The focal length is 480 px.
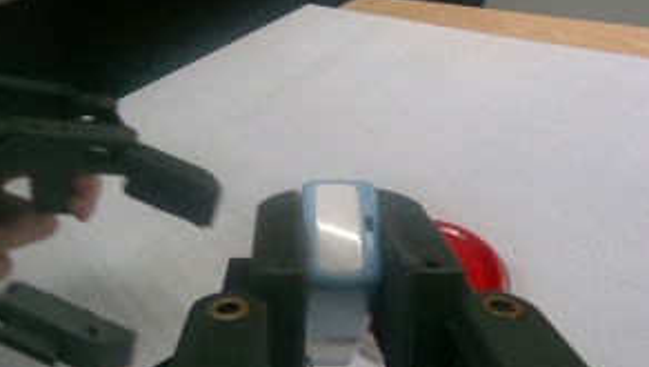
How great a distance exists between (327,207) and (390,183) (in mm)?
222

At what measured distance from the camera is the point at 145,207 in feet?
1.113

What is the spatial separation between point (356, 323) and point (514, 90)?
12.79 inches

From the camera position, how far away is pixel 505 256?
24.9 cm

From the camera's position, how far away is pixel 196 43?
74.5cm

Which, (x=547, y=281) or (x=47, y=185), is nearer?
(x=47, y=185)

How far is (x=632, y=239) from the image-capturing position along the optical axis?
244 millimetres

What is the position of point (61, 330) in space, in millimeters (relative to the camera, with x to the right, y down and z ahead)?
(-79, 44, 137)

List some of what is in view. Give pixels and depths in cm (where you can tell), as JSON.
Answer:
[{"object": "dish", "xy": [472, 256]}, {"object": "small blue-and-white block", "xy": [338, 230], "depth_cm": 9.1}]

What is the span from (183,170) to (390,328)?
0.416ft

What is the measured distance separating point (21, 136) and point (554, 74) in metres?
0.361

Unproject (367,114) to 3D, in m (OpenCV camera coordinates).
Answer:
(0.033, -0.054, 0.385)

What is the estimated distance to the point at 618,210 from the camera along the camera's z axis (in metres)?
0.261

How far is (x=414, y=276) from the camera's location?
7.5 cm

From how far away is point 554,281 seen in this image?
23.2 cm

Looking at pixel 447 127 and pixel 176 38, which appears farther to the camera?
pixel 176 38

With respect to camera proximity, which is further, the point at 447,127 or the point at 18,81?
the point at 447,127

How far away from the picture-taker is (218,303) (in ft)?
0.229
